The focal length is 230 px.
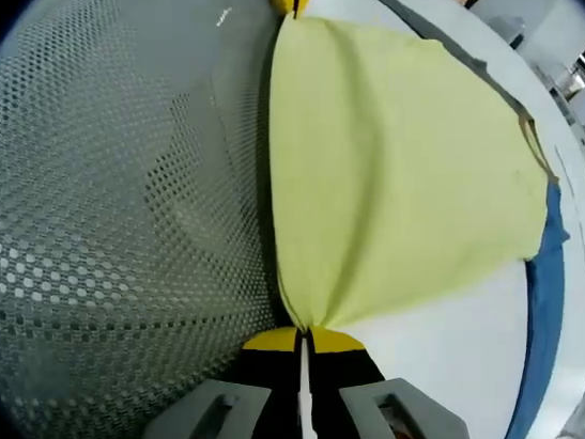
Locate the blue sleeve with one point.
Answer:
(539, 324)

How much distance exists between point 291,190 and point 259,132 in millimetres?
58

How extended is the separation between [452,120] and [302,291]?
22.0 cm

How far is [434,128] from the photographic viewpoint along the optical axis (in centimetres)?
16.6

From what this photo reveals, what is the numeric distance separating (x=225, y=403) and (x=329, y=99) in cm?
19.7

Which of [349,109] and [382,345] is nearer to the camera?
[382,345]

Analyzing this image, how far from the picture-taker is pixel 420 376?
103mm

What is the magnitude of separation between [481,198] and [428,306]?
11.2cm

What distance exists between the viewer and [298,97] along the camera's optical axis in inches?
6.41

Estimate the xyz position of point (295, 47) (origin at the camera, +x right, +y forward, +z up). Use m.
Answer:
(0.000, 0.190, 0.183)

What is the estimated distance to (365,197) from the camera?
138 mm

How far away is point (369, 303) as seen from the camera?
11.7 centimetres

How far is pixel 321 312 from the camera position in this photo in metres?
0.114

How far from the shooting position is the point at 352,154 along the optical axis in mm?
148

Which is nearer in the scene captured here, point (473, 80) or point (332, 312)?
point (332, 312)

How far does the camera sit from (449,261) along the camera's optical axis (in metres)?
0.128

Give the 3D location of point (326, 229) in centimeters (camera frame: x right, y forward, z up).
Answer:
(2.0, 13.1, -0.6)

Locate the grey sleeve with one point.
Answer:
(436, 31)

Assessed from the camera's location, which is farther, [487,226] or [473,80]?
[473,80]

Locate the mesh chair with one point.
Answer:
[117, 207]
